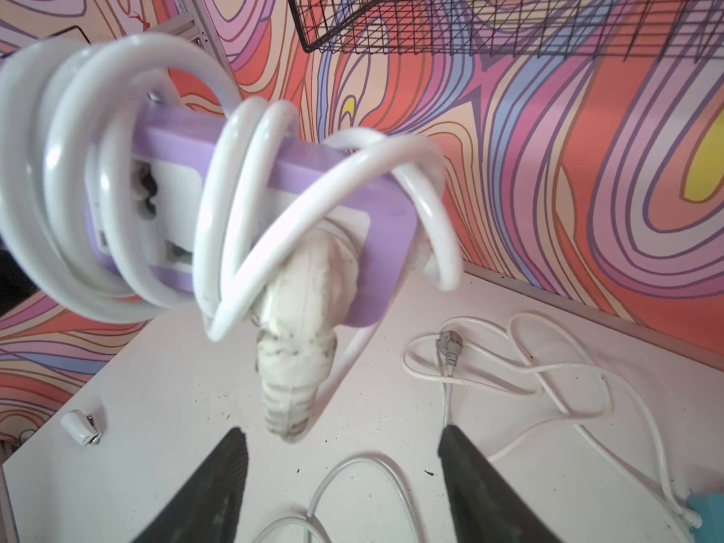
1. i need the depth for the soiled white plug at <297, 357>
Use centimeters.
Approx. 7.4 cm.
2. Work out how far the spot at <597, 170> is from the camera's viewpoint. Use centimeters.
Approx. 38.2 cm.
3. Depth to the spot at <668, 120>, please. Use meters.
Approx. 0.319 m.
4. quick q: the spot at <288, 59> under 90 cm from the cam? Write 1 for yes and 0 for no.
1
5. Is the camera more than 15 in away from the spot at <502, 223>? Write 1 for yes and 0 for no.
1
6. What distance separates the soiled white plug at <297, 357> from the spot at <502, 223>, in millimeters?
Approx. 499 mm.
